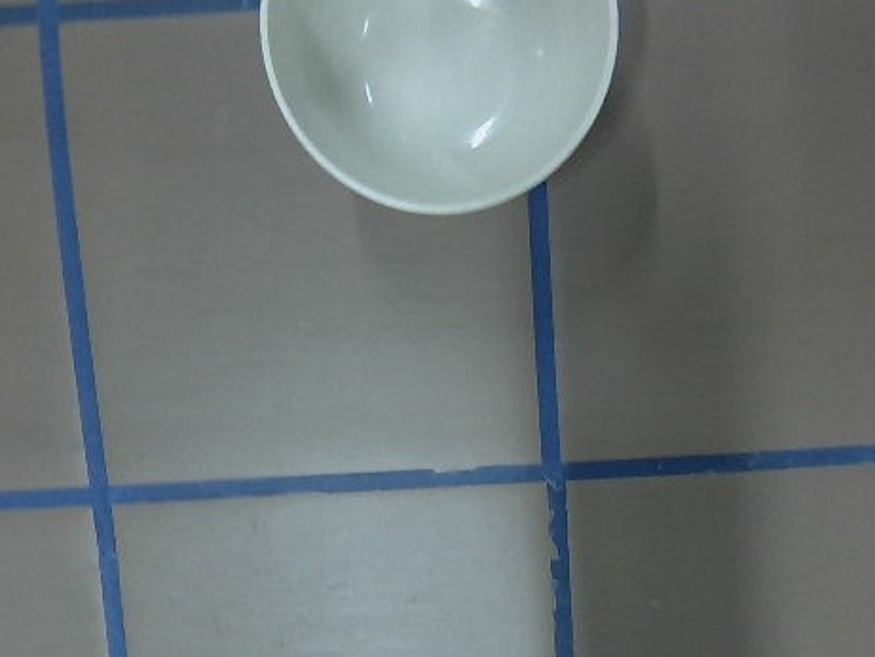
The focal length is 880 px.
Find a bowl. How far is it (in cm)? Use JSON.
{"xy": [441, 80], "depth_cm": 43.8}
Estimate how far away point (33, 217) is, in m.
0.445
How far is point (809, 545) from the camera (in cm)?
46.8
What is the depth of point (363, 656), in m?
0.475
